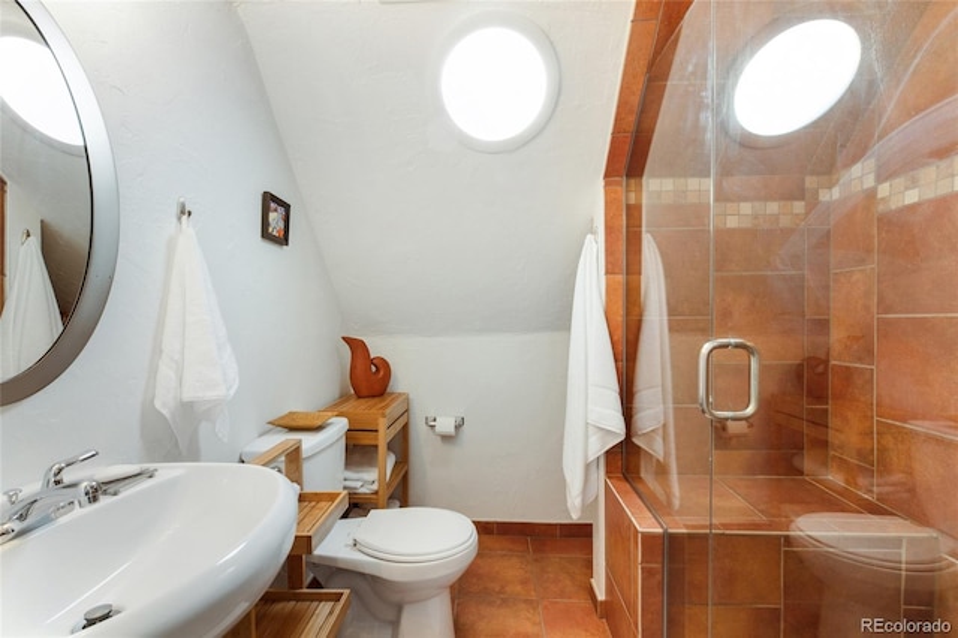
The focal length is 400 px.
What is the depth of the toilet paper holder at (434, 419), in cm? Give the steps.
Opposite edges: (424, 422), (465, 422)
Physical size ≈ 22.1 cm
Size in the image = 465 - 424 = 41 px
Distance from the camera = focal length · physical size / size in the image = 400 · 22.1 / 41 = 215.6 cm
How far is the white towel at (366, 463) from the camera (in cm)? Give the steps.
Opposite edges: (345, 463), (395, 463)
Physical size ≈ 21.9 cm
Size in the image = 395 - 345 = 50 px
Distance from the camera = focal length · physical size / size in the image = 400 · 21.9 / 50 = 175.2 cm
